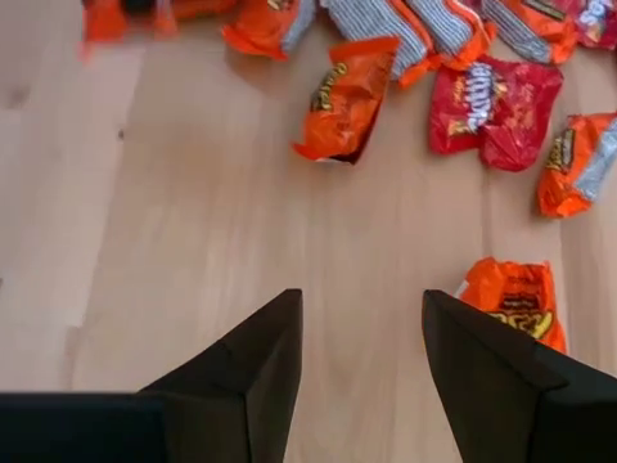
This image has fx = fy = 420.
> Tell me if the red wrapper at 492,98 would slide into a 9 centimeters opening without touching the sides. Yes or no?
Yes
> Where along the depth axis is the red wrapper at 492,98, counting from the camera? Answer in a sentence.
The red wrapper at 492,98 lies at roughly 8.9 inches from the camera.
